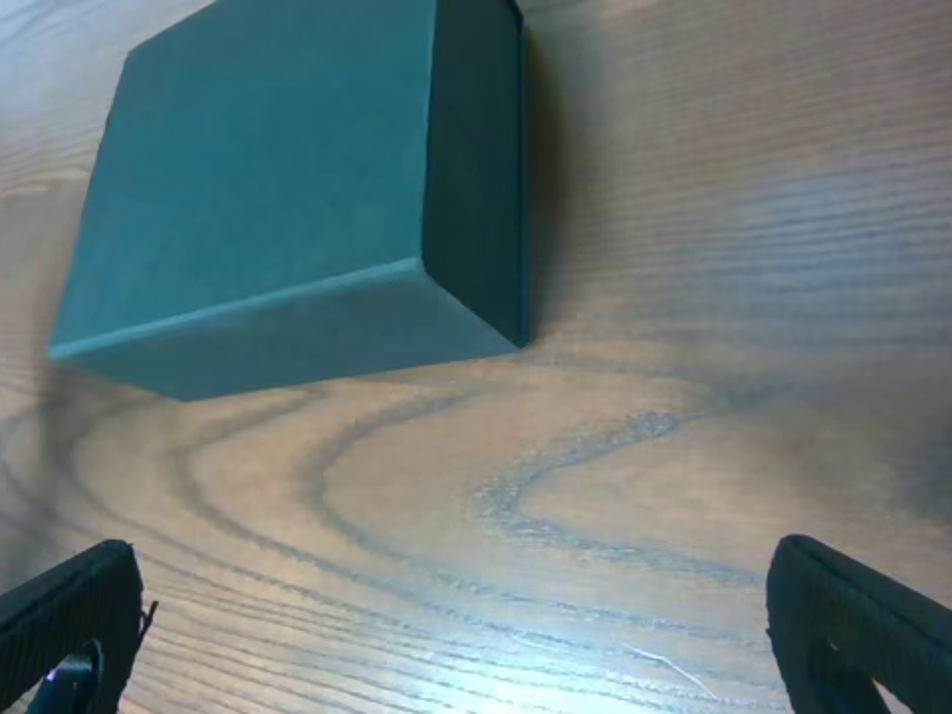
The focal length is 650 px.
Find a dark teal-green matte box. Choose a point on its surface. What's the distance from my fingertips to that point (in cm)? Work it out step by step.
Where the fingertips would meet: pixel (443, 590), depth ≈ 9.5 cm
Dark teal-green matte box: pixel (298, 256), depth ≈ 22.4 cm
Forward = object depth - fingertip depth = 22.4 - 9.5 = 12.9 cm
Right of the fingertips ≈ -5.1 cm
Down from the fingertips ≈ -6.9 cm
Straight-line distance = √(forward² + right² + down²) = √(12.9² + (-5.1)² + (-6.9)²) = 15.5 cm
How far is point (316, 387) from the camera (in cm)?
31.7
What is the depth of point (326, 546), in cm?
28.5
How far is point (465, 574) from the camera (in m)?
0.25
